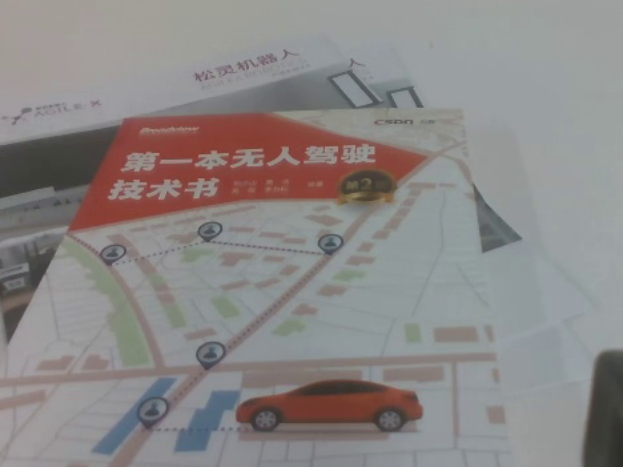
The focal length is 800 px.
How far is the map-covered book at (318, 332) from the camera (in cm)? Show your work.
Real size ≈ 17.9 cm
Endpoints: (17, 327), (494, 335)
Apparent size = √((494 - 17)² + (335 - 327)²) = 477 px
Depth = focal length · real size / apparent size = 800 · 17.9 / 477 = 30.0 cm
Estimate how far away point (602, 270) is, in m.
0.33
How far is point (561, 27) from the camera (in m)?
0.51
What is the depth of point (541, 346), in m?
0.30
